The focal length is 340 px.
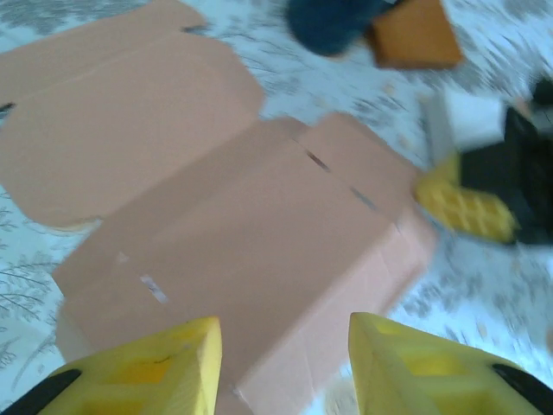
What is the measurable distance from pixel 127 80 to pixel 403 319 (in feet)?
1.019

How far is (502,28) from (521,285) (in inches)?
14.46

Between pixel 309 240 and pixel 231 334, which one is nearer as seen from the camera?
pixel 231 334

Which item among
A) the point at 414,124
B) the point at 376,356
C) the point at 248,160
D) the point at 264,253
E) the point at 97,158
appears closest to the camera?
the point at 376,356

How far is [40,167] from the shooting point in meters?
0.232

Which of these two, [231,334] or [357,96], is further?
[357,96]

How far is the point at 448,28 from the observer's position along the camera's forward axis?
0.405m

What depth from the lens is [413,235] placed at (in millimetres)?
235

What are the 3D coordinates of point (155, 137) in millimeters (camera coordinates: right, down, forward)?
(-98, -55, 265)

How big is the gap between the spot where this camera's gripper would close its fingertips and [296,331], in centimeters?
10.3

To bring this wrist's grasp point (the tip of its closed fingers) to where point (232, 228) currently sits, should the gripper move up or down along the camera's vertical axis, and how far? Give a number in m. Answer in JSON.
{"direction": "up", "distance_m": 0.020}

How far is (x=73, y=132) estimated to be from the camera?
24.6 centimetres

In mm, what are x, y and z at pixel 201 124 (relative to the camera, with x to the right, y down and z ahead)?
(-65, -70, 282)

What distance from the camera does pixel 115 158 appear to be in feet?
0.823

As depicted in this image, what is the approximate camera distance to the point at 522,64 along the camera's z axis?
47.1 centimetres

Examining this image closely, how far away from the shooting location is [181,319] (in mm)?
198

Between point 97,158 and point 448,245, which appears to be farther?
point 448,245

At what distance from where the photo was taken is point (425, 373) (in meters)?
0.073

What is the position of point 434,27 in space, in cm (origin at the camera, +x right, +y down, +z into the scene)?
(18.4, -21.5, 39.6)

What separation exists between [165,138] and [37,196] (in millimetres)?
97

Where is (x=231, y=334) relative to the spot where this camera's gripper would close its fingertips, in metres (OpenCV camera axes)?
(-0.029, 0.037, 0.095)

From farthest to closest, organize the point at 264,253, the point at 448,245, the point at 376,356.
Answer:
the point at 448,245 → the point at 264,253 → the point at 376,356

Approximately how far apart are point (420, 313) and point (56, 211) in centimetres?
30.7

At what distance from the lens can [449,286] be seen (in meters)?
0.326

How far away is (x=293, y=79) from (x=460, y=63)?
224mm

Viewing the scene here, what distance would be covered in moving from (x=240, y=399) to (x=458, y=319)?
241mm

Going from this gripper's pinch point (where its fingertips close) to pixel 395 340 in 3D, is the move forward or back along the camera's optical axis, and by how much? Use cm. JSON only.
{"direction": "back", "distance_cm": 2.0}
